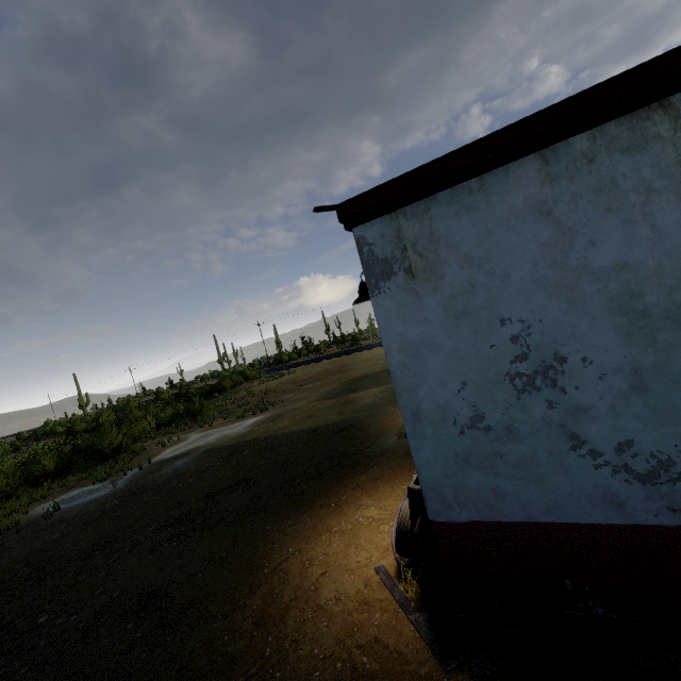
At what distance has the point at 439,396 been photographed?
133 inches

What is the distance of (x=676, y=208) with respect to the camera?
244 cm

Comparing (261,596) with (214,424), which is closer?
(261,596)

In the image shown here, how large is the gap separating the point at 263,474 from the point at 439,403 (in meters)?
7.66

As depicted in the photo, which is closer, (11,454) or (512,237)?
(512,237)

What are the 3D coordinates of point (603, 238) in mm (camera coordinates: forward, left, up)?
(2639, -2041, 787)

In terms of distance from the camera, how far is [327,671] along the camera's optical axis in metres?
3.21

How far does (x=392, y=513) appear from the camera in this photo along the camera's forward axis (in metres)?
5.51

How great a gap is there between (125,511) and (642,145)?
42.8ft

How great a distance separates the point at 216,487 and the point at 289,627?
6.55 meters

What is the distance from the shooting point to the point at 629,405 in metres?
2.72

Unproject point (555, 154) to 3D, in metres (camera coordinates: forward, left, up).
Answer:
(2.69, -1.70, 1.47)

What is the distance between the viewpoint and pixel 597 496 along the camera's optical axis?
2914 mm

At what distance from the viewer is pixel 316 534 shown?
555 centimetres

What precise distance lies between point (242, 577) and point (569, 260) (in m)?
5.84

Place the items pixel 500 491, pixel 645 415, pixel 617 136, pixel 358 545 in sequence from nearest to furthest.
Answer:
1. pixel 617 136
2. pixel 645 415
3. pixel 500 491
4. pixel 358 545

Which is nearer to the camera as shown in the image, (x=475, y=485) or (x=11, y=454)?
(x=475, y=485)

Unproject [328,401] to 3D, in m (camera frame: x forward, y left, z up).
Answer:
(17.27, 0.62, -3.10)

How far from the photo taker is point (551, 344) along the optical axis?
2.89 metres

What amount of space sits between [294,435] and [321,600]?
354 inches

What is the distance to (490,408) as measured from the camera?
10.5 feet

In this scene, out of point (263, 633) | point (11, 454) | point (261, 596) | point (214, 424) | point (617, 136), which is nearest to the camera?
point (617, 136)

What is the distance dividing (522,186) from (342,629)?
466 centimetres
